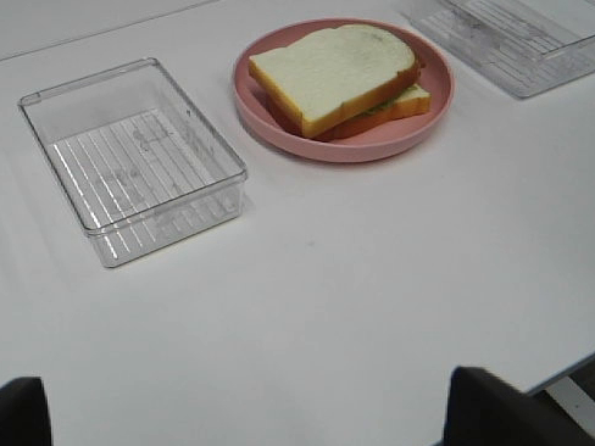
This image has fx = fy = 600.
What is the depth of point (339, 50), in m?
0.565
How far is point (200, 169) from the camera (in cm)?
53.8
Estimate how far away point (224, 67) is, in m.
0.644
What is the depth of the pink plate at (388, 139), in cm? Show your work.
Physical span ≈ 20.4 cm
Edges: (234, 90), (452, 90)
Span in pixels = 452 - 234 = 218 px
Depth = focal length · physical span / span in pixels = 600 · 20.4 / 218 = 56.1 cm
